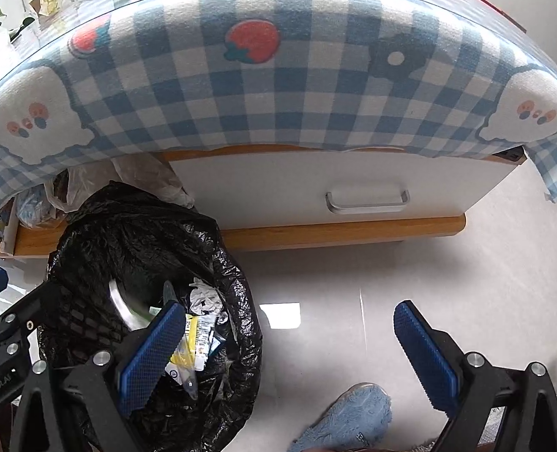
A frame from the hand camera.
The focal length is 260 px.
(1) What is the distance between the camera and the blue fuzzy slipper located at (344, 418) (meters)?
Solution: 0.334 m
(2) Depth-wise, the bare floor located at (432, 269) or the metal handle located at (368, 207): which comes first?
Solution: the metal handle
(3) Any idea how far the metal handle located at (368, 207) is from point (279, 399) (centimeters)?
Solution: 37.1 cm
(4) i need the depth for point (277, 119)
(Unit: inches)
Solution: 5.3 in
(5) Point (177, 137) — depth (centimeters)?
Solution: 14.2 cm
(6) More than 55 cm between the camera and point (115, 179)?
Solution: no
